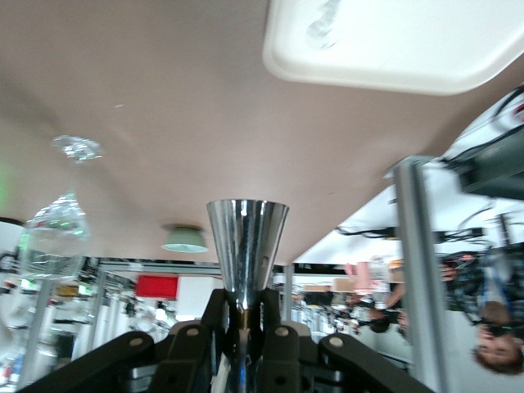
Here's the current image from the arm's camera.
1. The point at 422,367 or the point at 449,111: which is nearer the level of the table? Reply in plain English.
It's the point at 449,111.
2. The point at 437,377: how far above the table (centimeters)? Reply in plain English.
It's 30.8 centimeters up.
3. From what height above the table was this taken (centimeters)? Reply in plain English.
It's 22.6 centimeters up.
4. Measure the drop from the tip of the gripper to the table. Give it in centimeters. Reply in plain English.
I'd estimate 23.2 centimeters.
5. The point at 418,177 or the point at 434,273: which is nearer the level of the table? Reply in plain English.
The point at 418,177 is lower.
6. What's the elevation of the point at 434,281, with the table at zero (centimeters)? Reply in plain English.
Its height is 18.6 centimeters.
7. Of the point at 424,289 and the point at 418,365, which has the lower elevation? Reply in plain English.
It's the point at 424,289.
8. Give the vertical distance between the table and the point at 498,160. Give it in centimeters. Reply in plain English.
Its height is 2.2 centimeters.
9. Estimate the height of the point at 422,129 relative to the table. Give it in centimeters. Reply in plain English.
Its height is 0.0 centimeters.
